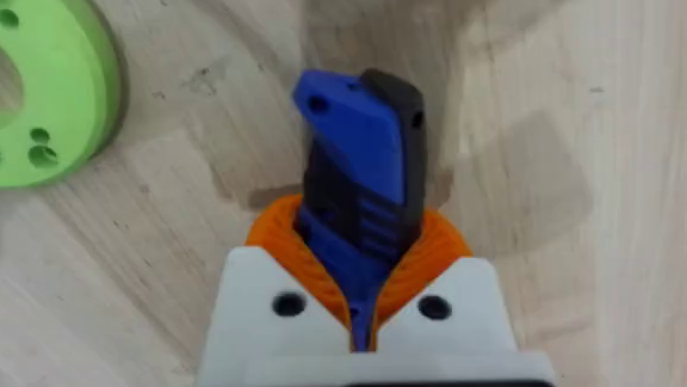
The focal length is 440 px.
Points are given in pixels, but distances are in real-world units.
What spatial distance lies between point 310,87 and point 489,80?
75 mm

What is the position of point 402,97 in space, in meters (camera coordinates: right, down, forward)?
(0.022, -0.036, 0.162)

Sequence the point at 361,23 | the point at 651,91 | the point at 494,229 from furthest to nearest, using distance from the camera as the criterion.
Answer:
the point at 494,229, the point at 651,91, the point at 361,23

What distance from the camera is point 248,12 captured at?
15.9 centimetres

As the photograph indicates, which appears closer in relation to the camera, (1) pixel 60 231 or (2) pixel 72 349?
(1) pixel 60 231

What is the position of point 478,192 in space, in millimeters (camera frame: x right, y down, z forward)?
(64, 0, 207)

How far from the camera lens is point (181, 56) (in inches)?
6.51

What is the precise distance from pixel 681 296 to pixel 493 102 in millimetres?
183

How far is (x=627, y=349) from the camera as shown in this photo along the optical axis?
0.28 metres

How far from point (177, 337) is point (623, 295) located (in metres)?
0.26

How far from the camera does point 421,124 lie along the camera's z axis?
167 mm

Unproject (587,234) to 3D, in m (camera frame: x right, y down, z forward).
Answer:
(0.126, 0.021, 0.225)

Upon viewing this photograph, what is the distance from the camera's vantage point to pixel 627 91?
18.5 centimetres

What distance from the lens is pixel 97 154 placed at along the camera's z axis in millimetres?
183

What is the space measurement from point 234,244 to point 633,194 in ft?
0.65

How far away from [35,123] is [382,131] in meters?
0.12

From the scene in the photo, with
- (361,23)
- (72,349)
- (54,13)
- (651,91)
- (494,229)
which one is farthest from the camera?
(72,349)

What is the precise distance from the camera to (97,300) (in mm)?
225

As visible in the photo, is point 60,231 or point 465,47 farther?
point 60,231

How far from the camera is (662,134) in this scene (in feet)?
0.65

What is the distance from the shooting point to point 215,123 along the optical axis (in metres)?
0.18

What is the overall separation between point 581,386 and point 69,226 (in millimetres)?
323

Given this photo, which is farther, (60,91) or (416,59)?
(416,59)
